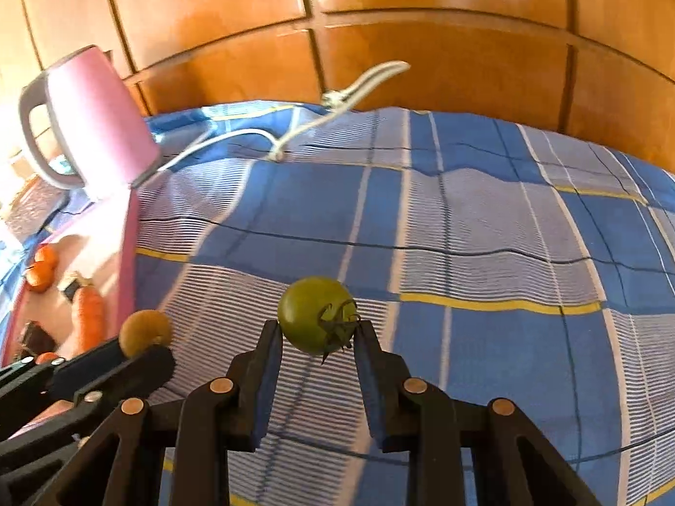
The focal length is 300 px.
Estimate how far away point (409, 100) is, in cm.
39.1
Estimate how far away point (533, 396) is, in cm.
12.4
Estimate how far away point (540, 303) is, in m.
0.17
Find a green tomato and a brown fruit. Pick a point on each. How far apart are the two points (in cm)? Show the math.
Green tomato: at (313, 315), depth ≈ 10.9 cm
Brown fruit: at (145, 332), depth ≈ 12.1 cm
Gap in the image plane ≈ 8.1 cm
Depth gap = 12.1 − 10.9 = 1.2 cm
Distance = √(gap in the image plane² + depth gap²) = √(8.1² + 1.2²) = 8.2 cm
